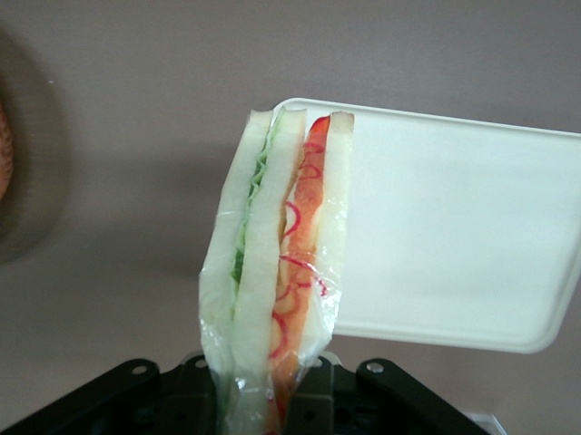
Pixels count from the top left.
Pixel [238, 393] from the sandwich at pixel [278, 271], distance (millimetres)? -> About 42 millimeters.
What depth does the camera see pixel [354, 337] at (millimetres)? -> 448 millimeters or so.
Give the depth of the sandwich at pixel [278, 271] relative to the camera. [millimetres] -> It's roughly 127 millimeters from the lens.
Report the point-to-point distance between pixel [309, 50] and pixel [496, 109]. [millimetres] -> It's about 208 millimeters.
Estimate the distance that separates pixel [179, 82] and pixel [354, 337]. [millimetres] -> I get 362 millimeters.
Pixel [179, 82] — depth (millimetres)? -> Looks like 366 millimeters.
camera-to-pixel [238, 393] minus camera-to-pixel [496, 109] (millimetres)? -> -267 millimeters, approximately.
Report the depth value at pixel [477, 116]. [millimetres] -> The camera is 375 millimeters from pixel [477, 116].
